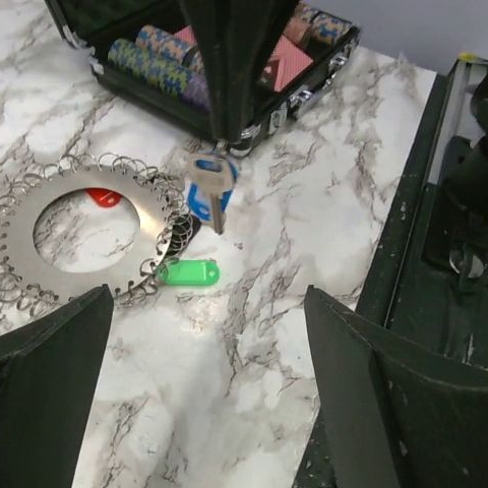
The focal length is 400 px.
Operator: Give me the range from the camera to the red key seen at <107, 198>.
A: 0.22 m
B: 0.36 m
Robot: B
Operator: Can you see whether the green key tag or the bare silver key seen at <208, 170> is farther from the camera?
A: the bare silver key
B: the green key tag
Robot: B
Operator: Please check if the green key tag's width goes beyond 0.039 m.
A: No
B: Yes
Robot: A
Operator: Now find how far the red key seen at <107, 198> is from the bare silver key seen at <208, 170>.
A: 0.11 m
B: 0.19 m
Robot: B
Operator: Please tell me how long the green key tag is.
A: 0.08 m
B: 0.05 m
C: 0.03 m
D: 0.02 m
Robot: B
